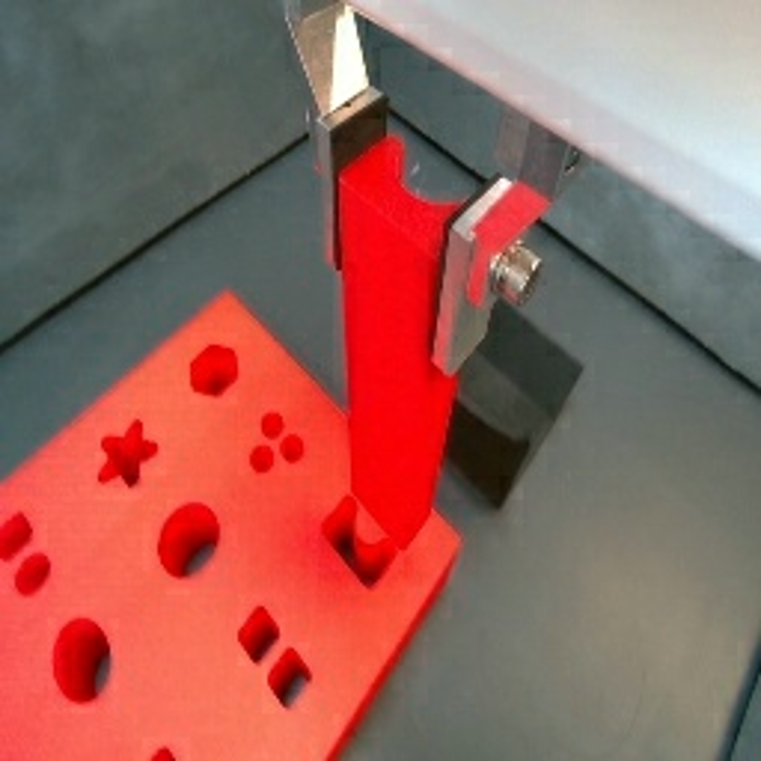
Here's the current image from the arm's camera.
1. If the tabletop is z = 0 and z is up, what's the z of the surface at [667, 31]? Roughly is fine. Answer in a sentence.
It's 11 in up.
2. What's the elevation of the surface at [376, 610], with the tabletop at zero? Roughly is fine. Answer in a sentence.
It's 2 in up.
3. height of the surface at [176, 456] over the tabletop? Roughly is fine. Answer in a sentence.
Its height is 2 in.
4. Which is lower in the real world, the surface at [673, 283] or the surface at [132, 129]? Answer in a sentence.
It's the surface at [673, 283].
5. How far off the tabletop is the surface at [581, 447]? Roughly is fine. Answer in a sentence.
It's 0 in up.
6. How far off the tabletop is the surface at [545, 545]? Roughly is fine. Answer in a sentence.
Its height is 0 in.
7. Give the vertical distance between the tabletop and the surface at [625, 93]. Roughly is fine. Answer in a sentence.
It's 11 in up.
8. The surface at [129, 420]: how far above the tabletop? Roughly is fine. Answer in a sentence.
It's 2 in up.
